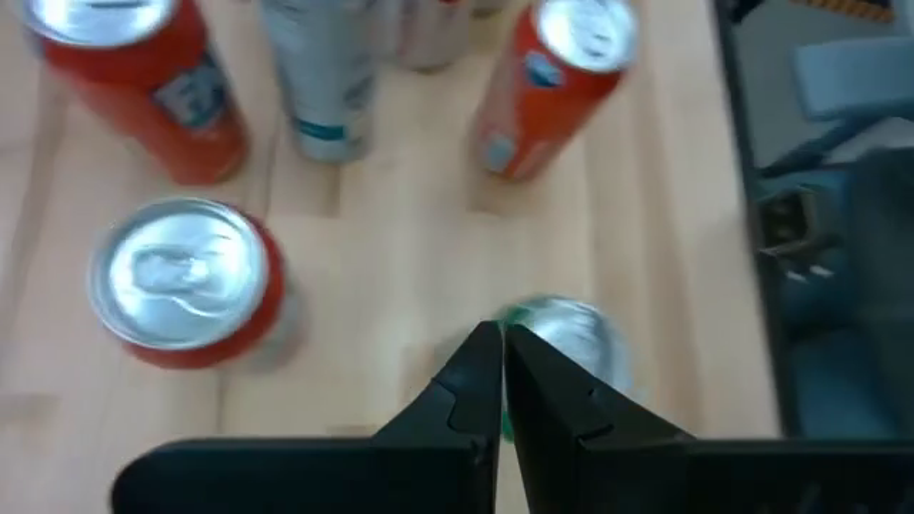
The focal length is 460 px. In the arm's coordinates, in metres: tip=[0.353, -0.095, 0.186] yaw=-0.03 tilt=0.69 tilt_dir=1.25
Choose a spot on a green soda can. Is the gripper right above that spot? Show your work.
Green soda can: pixel (563, 320)
Going straight down, the gripper lands at: (407, 382)
Error right in the picture ~ 0.045 m
Error up in the picture ~ 0.017 m
Picture right, in the arm's axes = (cos(yaw), sin(yaw)) = (cos(-0.03), sin(-0.03)) = (1.000, -0.030)
Picture up, in the arm's axes = (-sin(yaw), cos(yaw)) = (0.030, 1.000)
Move = error right * picture right + error up * picture up = 0.045 * (1.000, -0.030) + 0.017 * (0.030, 1.000) = (0.046, 0.016) m
Goal = tip + move = (0.353, -0.095) + (0.046, 0.016) = (0.399, -0.079) m
Length of the move = sqrt(0.046**2 + 0.016**2) = 0.049 m
Lined up (within 0.02 m)? 0.049 >= 0.02, so no
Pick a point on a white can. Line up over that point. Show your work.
White can: pixel (319, 29)
Going straight down, the gripper lands at: (407, 382)
Error right in the picture ~ -0.057 m
Error up in the picture ~ 0.132 m
Picture right, in the arm's axes = (cos(yaw), sin(yaw)) = (cos(-0.03), sin(-0.03)) = (1.000, -0.030)
Picture up, in the arm's axes = (-sin(yaw), cos(yaw)) = (0.030, 1.000)
Move = error right * picture right + error up * picture up = -0.057 * (1.000, -0.030) + 0.132 * (0.030, 1.000) = (-0.053, 0.134) m
Goal = tip + move = (0.353, -0.095) + (-0.053, 0.134) = (0.300, 0.039) m
Length of the move = sqrt((-0.053)**2 + 0.134**2) = 0.144 m
Lined up before moving (within 0.02 m)? 0.144 >= 0.02, so no
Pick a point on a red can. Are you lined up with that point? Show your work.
Red can: pixel (569, 52)
Going straight down, the gripper lands at: (407, 382)
Error right in the picture ~ 0.058 m
Error up in the picture ~ 0.149 m
Picture right, in the arm's axes = (cos(yaw), sin(yaw)) = (cos(-0.03), sin(-0.03)) = (1.000, -0.030)
Picture up, in the arm's axes = (-sin(yaw), cos(yaw)) = (0.030, 1.000)
Move = error right * picture right + error up * picture up = 0.058 * (1.000, -0.030) + 0.149 * (0.030, 1.000) = (0.062, 0.147) m
Goal = tip + move = (0.353, -0.095) + (0.062, 0.147) = (0.415, 0.052) m
Length of the move = sqrt(0.062**2 + 0.147**2) = 0.160 m
Lined up (within 0.02 m)? 0.160 >= 0.02, so no
